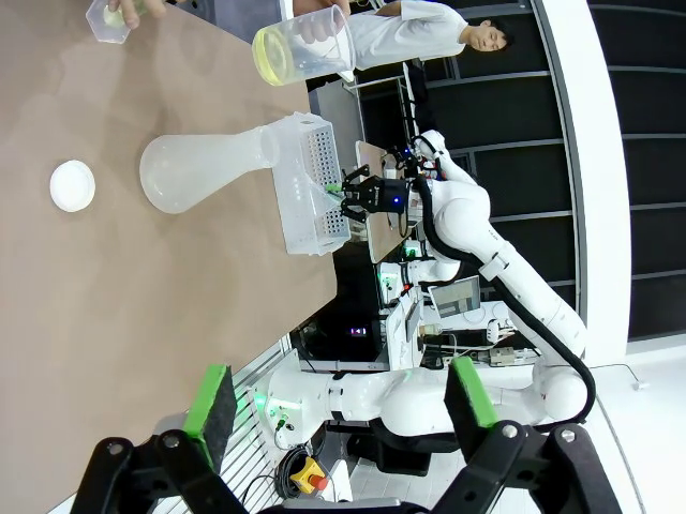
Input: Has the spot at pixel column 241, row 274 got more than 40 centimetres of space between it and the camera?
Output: Yes.
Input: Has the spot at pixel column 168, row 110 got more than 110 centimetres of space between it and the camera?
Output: No.
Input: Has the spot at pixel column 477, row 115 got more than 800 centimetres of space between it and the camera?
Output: No.
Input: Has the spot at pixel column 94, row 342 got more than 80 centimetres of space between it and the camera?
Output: No.
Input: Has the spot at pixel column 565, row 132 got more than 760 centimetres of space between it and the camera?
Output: No.
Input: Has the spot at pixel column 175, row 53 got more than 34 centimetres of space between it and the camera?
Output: Yes.
